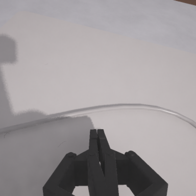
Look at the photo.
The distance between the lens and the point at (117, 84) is 23.7 cm.
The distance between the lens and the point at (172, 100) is 23.9 cm.
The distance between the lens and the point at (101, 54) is 27.3 cm.
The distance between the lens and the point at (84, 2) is 39.2 cm.
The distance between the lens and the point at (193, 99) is 24.9 cm.
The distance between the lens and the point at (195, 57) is 32.6 cm.
